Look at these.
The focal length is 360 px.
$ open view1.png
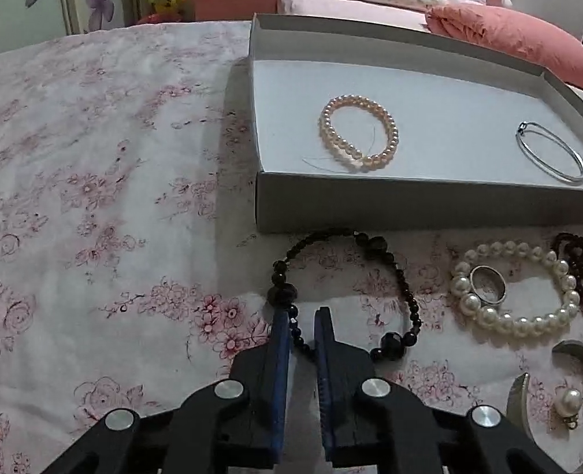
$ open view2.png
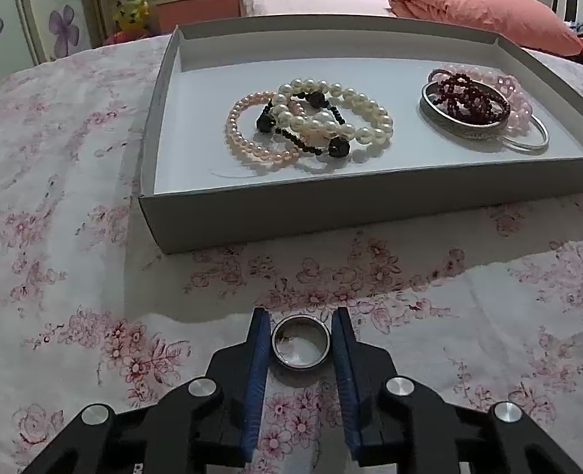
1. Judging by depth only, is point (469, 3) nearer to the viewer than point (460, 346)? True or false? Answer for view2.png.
False.
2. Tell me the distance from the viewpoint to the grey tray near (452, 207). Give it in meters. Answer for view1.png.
Maybe 0.150 m.
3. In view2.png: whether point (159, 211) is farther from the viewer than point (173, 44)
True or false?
False.
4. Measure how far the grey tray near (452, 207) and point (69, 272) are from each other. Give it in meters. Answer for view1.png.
It comes to 0.172 m.
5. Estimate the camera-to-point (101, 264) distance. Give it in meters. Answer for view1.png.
I'd say 0.137 m.
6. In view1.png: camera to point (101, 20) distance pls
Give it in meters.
Approximately 1.302 m.
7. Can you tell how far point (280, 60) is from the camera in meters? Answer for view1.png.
0.262 m, roughly.
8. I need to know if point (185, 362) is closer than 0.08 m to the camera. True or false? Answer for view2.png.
False.
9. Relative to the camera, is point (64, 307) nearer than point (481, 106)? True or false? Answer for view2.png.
True.
